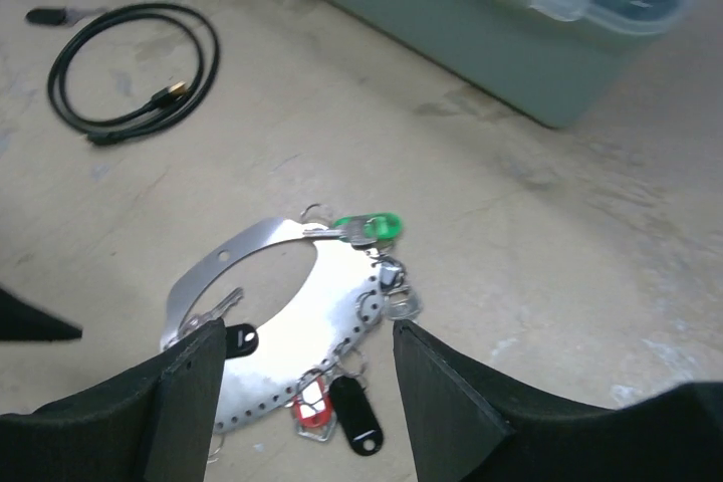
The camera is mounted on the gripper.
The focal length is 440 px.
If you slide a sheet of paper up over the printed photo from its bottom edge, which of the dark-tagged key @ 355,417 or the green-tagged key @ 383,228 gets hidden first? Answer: the dark-tagged key
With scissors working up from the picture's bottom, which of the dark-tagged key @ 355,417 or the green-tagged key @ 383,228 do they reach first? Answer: the dark-tagged key
